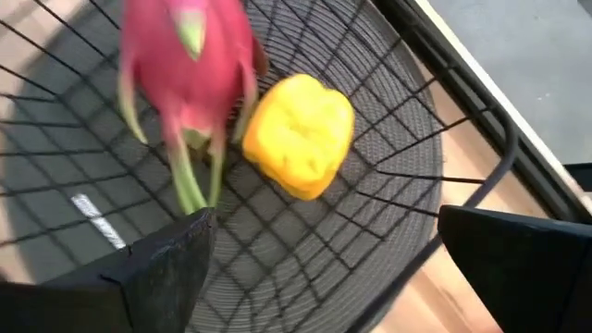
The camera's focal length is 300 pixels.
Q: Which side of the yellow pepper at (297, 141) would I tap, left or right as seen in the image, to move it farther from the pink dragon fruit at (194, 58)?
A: left
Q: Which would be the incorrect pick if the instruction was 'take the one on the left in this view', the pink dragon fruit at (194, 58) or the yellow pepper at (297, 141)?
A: the yellow pepper
